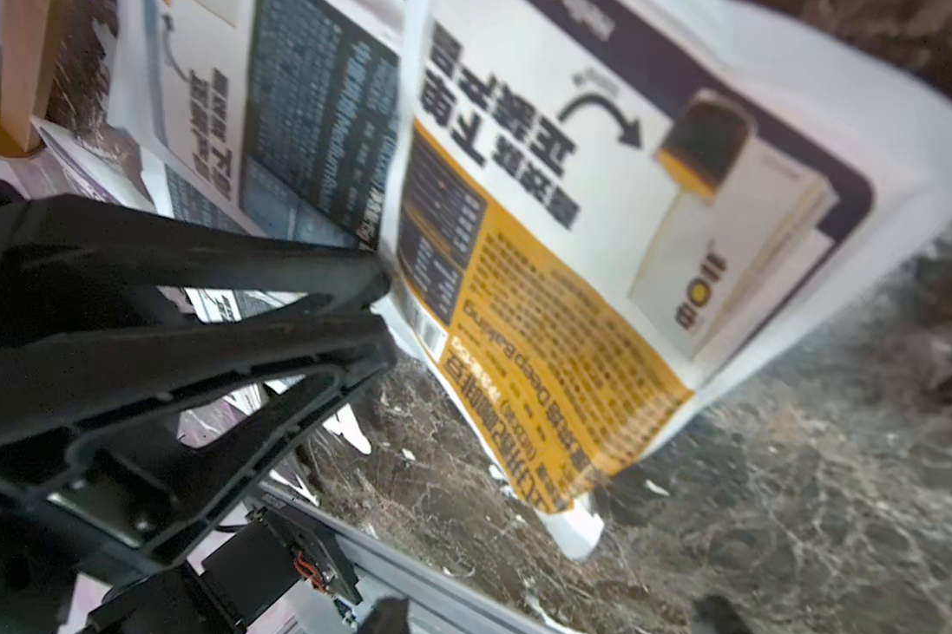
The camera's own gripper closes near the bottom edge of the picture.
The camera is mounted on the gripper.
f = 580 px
tool-frame planar fingertip move to the orange pouch at pixel <586, 155> = Right: 0.6 cm, then up: 6.5 cm
the orange pouch at pixel <586, 155> forward separation from fingertips along the tool axis = 3.3 cm
